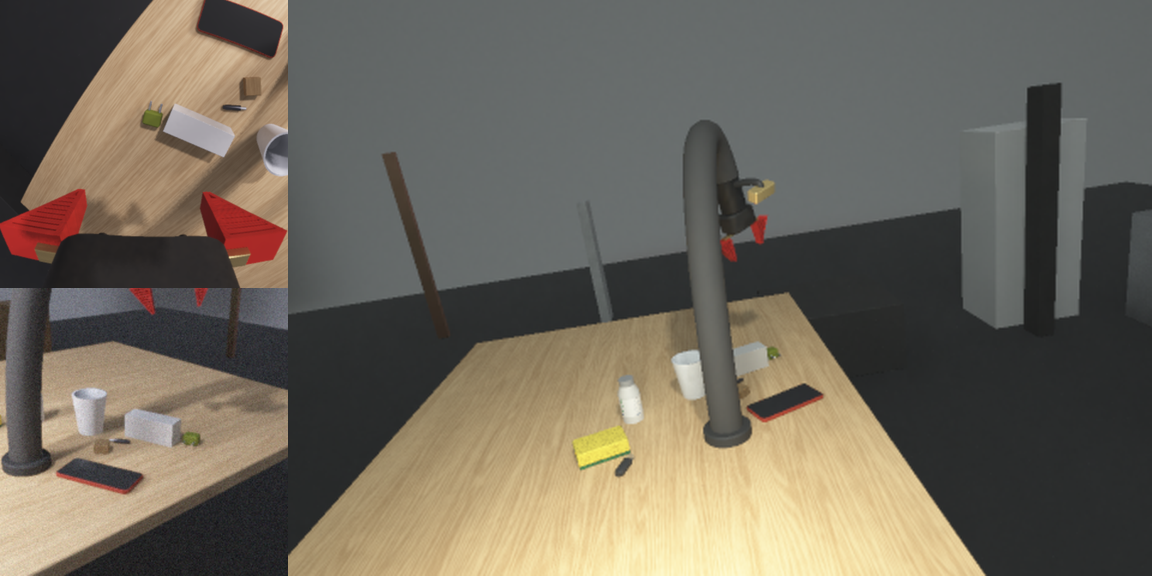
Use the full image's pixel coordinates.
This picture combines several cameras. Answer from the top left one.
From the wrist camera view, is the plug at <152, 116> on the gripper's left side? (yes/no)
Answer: no
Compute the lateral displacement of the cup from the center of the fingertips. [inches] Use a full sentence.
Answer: Measured sideways from the fingers, the position of the cup is 9.7 inches right.
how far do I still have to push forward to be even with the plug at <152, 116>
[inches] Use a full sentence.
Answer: The along-axis distance from the fingertips to the plug at <152, 116> works out to 10.0 inches.
